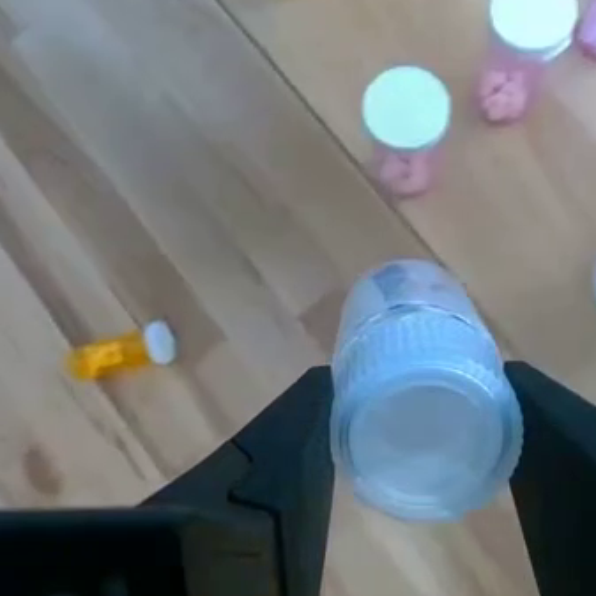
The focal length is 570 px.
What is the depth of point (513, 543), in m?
0.35
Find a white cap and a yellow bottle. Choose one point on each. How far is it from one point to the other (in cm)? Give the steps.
White cap: at (407, 101), depth ~ 17.3 cm
Yellow bottle: at (144, 349), depth ~ 37.2 cm
Difference in the image plane ~ 18.3 cm
Depth difference = 37.2 - 17.3 = 19.9 cm
Straight-line distance = sqrt(difference in the image plane**2 + depth difference**2) = sqrt(18.3**2 + 19.9**2) = 27.0 cm
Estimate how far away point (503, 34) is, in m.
0.17
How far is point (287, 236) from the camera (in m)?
0.39
